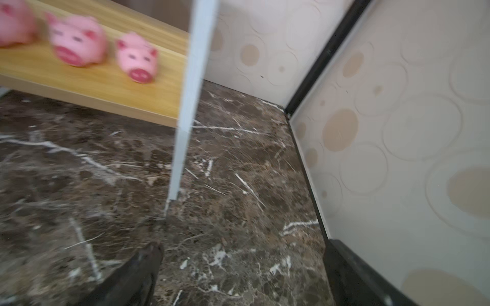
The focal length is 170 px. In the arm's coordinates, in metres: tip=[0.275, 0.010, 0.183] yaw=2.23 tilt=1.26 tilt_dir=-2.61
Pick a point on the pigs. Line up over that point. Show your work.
Pigs: pixel (80, 44)
Spot straight below the gripper: (193, 294)
Error right in the picture ≈ -0.147 m
Error up in the picture ≈ 0.121 m
Picture right, in the arm's axes = (cos(yaw), sin(yaw)) = (cos(2.23), sin(2.23)) = (-0.612, 0.790)
Picture up, in the arm's axes = (-sin(yaw), cos(yaw)) = (-0.790, -0.612)
Move = error right × picture right + error up × picture up = -0.147 × (-0.612, 0.790) + 0.121 × (-0.790, -0.612) = (-0.006, -0.190) m
New position = tip + move = (0.275, 0.010) + (-0.006, -0.190) = (0.269, -0.180) m
Length of the move = √((-0.006)² + (-0.190)²) = 0.190 m
Lined up already (within 0.02 m)? 0.190 ≥ 0.02, so no
